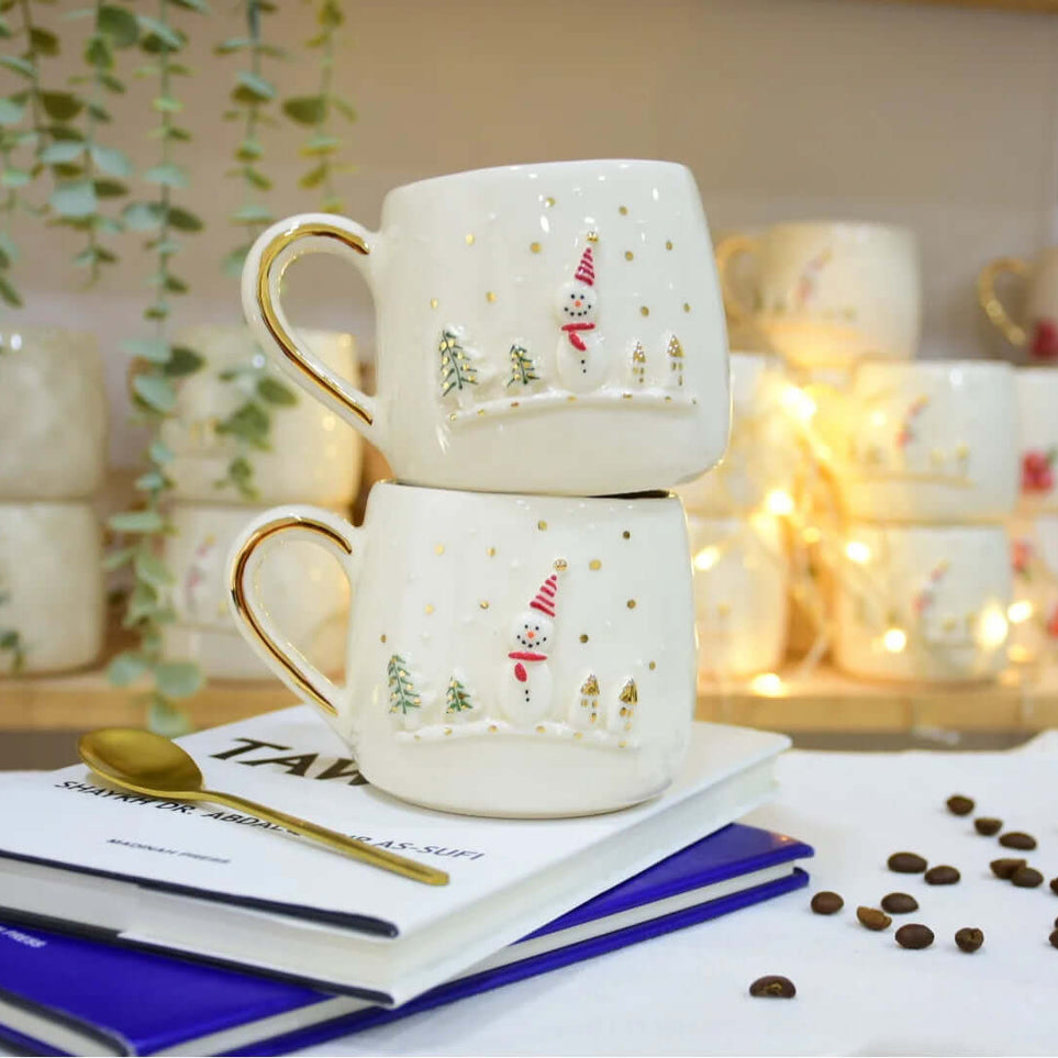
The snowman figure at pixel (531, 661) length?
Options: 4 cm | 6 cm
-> 4 cm
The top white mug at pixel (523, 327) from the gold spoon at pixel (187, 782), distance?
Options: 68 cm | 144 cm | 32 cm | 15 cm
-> 15 cm
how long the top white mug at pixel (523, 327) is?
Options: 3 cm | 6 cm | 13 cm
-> 13 cm
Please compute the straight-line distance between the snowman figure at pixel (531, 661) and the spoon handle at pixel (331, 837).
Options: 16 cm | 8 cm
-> 8 cm
